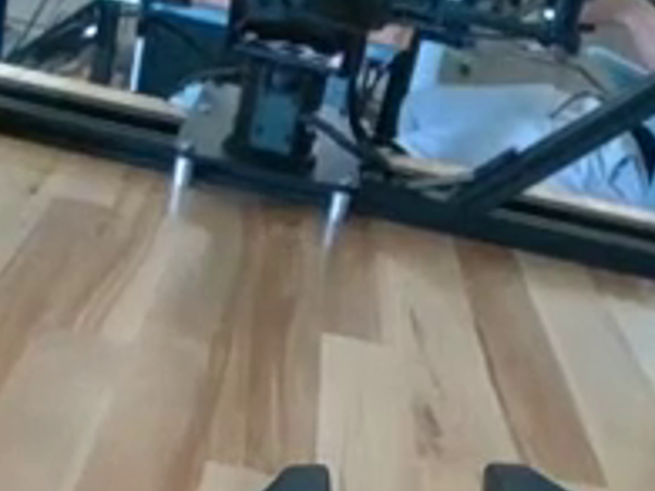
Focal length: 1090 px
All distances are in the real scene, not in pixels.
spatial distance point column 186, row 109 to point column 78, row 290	0.313 m
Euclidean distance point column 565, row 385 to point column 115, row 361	0.238 m
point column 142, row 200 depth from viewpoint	0.683 m
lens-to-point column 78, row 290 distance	0.542 m
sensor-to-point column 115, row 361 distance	0.483 m
